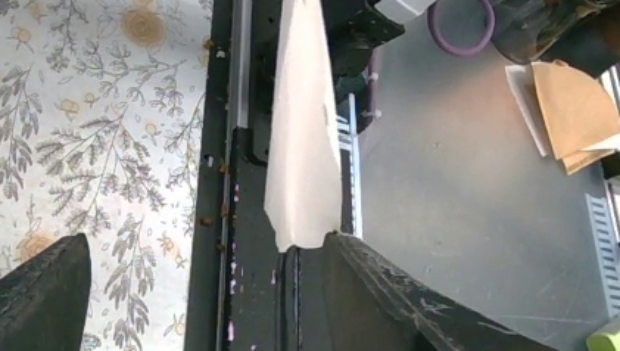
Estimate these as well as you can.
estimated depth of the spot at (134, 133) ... 50 cm.
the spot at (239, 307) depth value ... 49 cm.
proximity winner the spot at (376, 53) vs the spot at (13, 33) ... The spot at (13, 33).
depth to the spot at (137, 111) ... 50 cm.
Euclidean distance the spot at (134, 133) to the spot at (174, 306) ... 14 cm.
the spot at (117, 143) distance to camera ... 48 cm.
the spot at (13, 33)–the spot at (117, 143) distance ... 12 cm.
